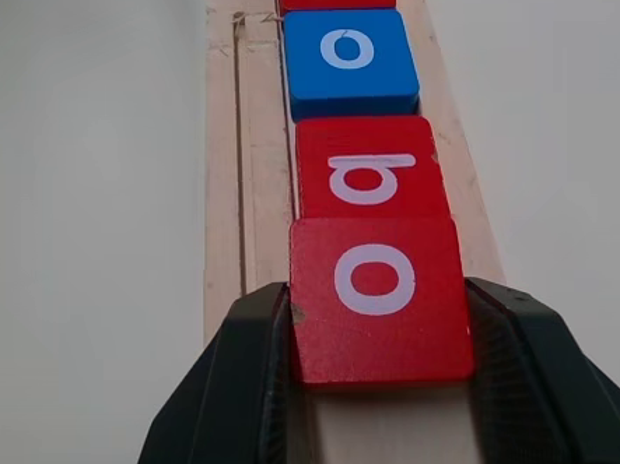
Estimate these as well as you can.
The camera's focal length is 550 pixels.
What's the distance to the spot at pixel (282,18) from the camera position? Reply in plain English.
Looking through the camera, the spot at pixel (282,18) is about 5.4 inches away.
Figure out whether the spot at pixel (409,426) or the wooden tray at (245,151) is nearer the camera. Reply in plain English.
Between the wooden tray at (245,151) and the spot at pixel (409,426), the one closer to the camera is the spot at pixel (409,426).
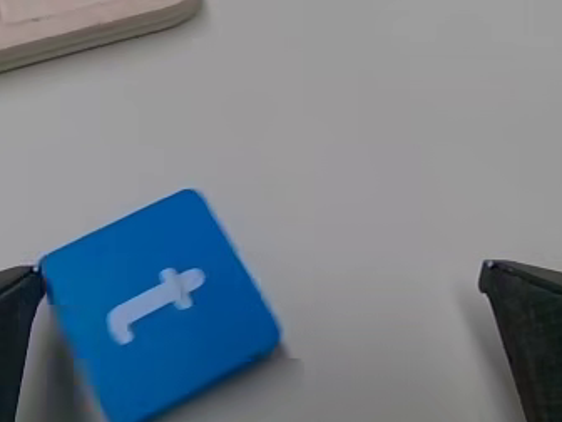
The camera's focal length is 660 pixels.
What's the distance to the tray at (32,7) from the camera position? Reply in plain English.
Looking through the camera, the tray at (32,7) is about 5.1 inches away.
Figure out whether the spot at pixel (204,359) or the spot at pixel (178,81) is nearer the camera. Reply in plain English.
Between the spot at pixel (178,81) and the spot at pixel (204,359), the one closer to the camera is the spot at pixel (204,359).
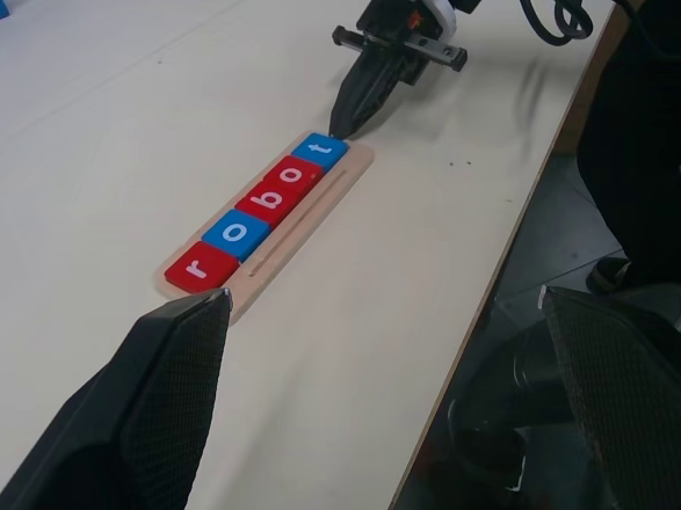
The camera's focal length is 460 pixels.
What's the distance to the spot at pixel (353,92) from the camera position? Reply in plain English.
Looking through the camera, the spot at pixel (353,92) is about 13.7 inches away.
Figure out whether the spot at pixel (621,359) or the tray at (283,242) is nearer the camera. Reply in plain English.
Between the tray at (283,242) and the spot at pixel (621,359), the one closer to the camera is the spot at pixel (621,359).
